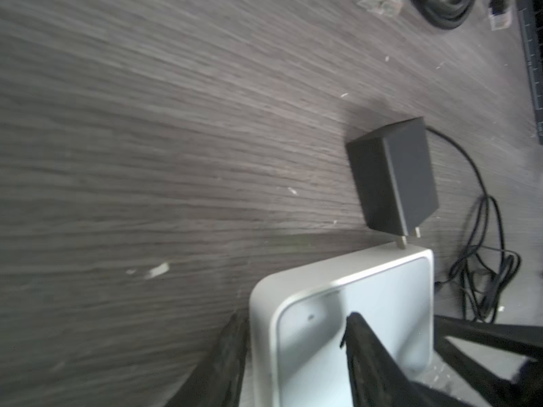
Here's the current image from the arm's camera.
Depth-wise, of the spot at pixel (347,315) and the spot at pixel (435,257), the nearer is the spot at pixel (347,315).
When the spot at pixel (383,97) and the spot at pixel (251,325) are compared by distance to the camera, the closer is the spot at pixel (251,325).
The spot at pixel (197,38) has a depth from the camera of 8.8 centimetres.
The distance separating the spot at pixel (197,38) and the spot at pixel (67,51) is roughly 3.9 centimetres.
